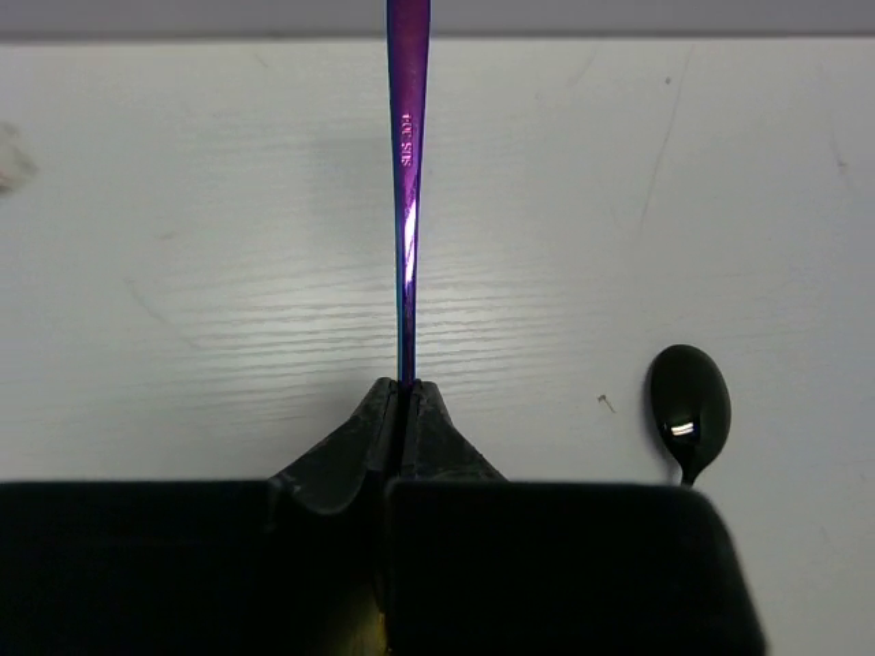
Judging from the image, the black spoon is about 5 cm long.
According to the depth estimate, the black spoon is 23 cm from the camera.
